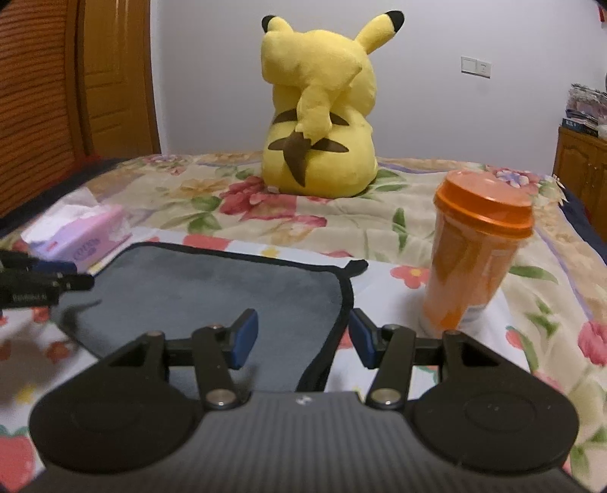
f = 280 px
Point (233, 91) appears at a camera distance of 146.4 cm.
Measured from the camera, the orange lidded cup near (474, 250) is 16.8 cm away.
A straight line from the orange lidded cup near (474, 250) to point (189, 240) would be 35.6 cm long.
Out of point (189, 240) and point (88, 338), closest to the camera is point (88, 338).
